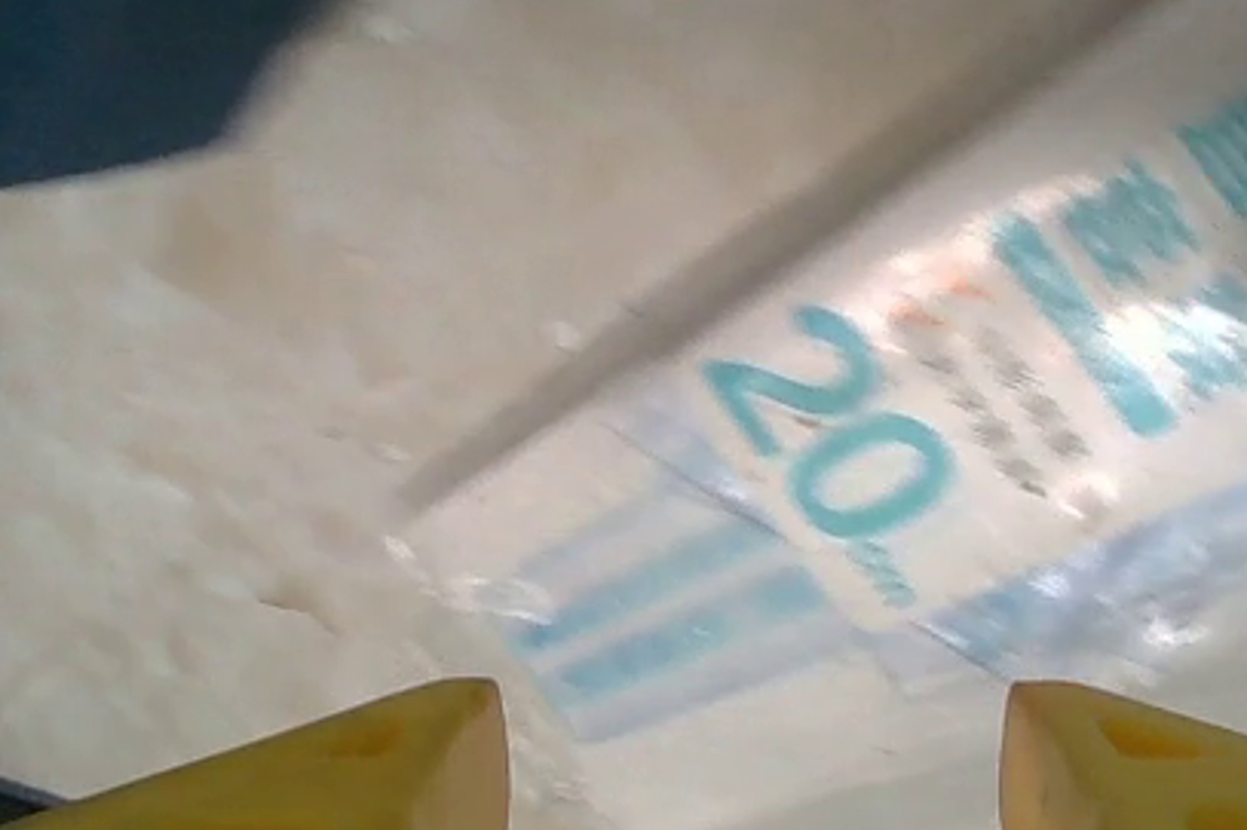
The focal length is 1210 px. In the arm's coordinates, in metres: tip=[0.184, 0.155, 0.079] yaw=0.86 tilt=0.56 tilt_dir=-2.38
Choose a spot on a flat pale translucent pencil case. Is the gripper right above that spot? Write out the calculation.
Flat pale translucent pencil case: at (1116, 393)
Spot straight below the gripper: (1058, 380)
Error right in the picture ≈ 0.007 m
Error up in the picture ≈ -0.001 m
Picture right, in the arm's axes = (cos(yaw), sin(yaw)) = (cos(0.86), sin(0.86)) = (0.652, 0.758)
Picture up, in the arm's axes = (-sin(yaw), cos(yaw)) = (-0.758, 0.652)
Move = error right × picture right + error up × picture up = 0.007 × (0.652, 0.758) + (-0.001) × (-0.758, 0.652) = (0.005, 0.005) m
Goal = tip + move = (0.184, 0.155) + (0.005, 0.005) = (0.189, 0.160) m
Distance to move = √(0.005² + 0.005²) = 0.007 m
Lined up (within 0.02 m)? 0.007 < 0.02, so yes
